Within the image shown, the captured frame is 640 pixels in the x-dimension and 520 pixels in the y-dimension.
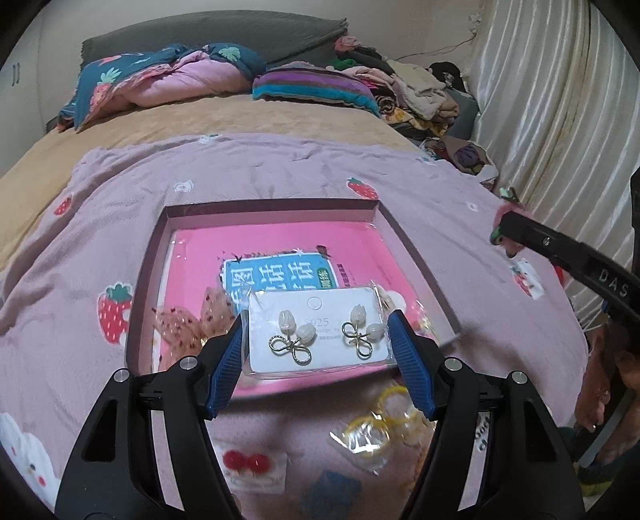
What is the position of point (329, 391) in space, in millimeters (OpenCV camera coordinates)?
(8, 115, 186)

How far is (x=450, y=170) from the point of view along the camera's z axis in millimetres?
618

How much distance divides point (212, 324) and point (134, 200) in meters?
0.270

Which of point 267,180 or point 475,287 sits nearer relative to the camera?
point 475,287

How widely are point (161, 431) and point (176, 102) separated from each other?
120.7 cm

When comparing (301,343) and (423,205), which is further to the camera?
(423,205)

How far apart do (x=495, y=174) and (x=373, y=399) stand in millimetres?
1623

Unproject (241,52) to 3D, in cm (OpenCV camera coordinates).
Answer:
(-37.0, -95.5, 82.2)

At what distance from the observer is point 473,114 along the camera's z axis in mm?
1369

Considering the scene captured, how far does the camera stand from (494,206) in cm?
50.7

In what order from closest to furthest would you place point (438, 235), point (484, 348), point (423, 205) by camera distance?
point (484, 348) < point (438, 235) < point (423, 205)

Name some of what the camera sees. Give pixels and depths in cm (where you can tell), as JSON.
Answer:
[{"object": "bag", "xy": [380, 424], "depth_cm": 15.8}, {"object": "dotted mesh bow", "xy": [187, 324]}, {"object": "shallow brown tray", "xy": [416, 256], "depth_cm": 28.5}, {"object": "white earring card", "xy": [315, 332], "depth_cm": 10.5}, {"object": "small blue packet", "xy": [331, 496]}, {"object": "red ball earring card", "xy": [248, 464]}]

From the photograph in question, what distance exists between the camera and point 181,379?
60mm

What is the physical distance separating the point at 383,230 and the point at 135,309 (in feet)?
1.048

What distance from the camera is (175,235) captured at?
27.8 centimetres

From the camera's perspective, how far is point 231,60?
0.820 metres

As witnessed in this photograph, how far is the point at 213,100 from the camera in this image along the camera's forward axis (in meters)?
0.853

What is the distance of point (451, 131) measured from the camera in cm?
148.3
